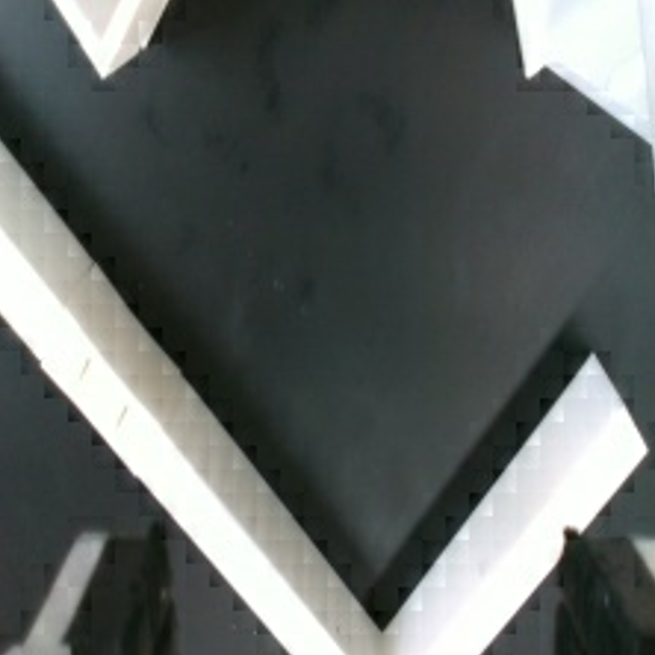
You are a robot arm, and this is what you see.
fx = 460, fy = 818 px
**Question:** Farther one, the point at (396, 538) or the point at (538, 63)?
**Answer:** The point at (396, 538)

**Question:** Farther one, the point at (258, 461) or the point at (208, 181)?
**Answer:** The point at (258, 461)

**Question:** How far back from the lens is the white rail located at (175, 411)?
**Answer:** 22.7 cm

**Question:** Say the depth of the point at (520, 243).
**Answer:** 22.7 cm

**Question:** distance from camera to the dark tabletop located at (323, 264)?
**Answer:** 23.0 cm

